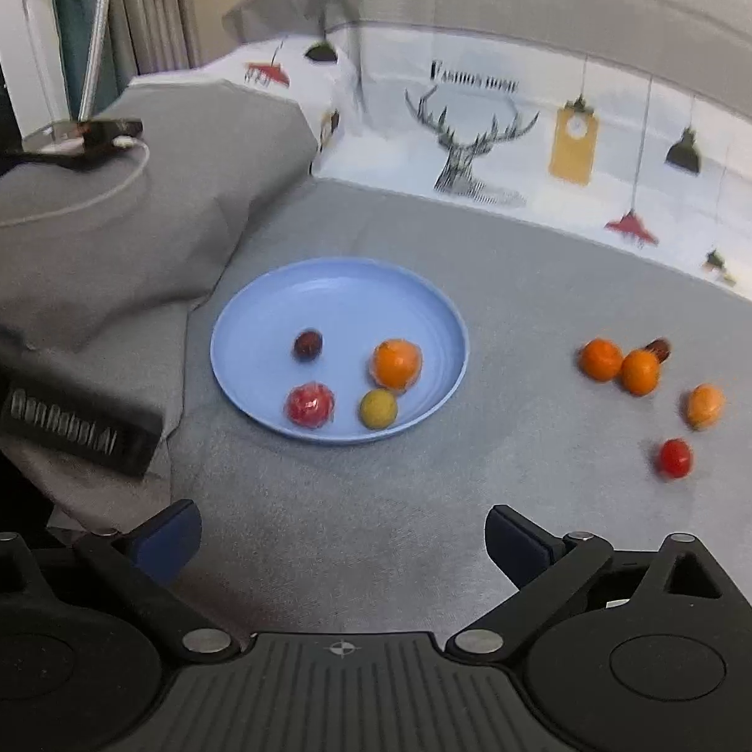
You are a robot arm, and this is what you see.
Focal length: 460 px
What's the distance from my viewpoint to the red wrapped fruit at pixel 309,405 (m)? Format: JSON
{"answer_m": 0.304}

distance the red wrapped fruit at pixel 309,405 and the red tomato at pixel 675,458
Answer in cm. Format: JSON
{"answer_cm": 26.9}

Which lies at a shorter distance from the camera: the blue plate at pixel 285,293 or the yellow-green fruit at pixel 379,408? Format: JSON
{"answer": "yellow-green fruit"}

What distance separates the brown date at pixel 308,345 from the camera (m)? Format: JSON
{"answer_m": 0.343}

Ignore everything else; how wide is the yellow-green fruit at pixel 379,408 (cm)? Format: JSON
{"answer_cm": 2.6}

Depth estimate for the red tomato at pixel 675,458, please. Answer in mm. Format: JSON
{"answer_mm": 272}

